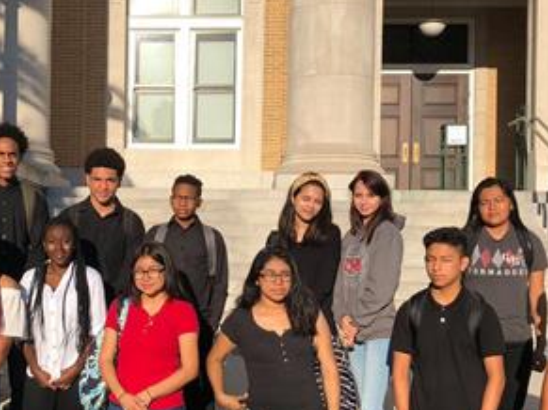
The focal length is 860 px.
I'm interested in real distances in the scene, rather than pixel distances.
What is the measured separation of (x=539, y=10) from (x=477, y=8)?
84.0 inches

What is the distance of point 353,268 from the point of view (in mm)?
5040

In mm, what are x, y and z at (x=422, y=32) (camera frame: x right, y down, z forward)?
(2874, -3362, 17558)

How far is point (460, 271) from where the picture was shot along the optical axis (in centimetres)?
427

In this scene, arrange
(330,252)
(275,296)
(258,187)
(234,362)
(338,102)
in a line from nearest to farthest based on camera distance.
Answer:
(275,296) < (330,252) < (234,362) < (338,102) < (258,187)

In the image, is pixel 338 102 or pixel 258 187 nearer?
pixel 338 102

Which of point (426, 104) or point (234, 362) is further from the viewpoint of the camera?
point (426, 104)

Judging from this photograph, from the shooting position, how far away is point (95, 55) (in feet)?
51.5

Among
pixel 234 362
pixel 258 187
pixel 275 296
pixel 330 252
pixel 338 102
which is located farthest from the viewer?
pixel 258 187

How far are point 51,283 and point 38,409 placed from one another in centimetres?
70

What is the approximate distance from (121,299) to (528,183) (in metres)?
10.6

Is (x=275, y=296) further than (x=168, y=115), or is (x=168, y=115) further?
(x=168, y=115)

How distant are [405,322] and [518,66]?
47.2 ft

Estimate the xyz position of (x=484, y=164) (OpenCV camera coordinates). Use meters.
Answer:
(4.10, -0.77, 17.56)

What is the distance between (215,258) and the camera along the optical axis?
5164 mm

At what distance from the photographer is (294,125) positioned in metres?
12.5

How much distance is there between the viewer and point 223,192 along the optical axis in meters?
12.3

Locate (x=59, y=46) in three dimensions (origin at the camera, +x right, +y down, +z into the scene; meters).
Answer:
(-3.90, -2.90, 15.46)

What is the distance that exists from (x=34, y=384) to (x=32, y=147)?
8161 mm

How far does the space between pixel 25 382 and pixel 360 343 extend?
1941mm

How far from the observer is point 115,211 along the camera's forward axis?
5311mm

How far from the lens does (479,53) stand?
1773cm

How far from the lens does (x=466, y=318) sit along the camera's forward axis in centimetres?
424
